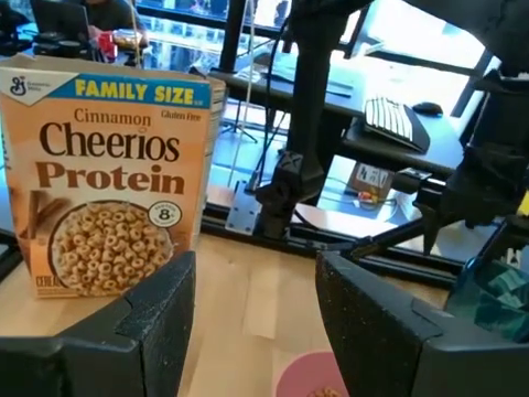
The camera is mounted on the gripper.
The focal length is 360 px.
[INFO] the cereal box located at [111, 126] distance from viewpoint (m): 0.370
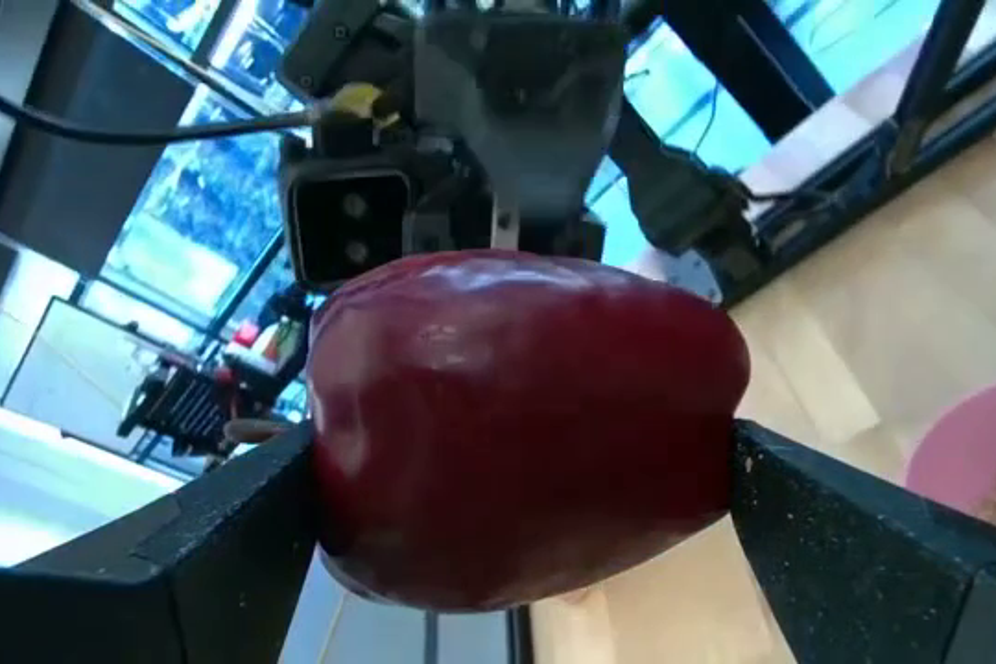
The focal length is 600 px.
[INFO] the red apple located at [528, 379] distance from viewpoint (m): 0.087
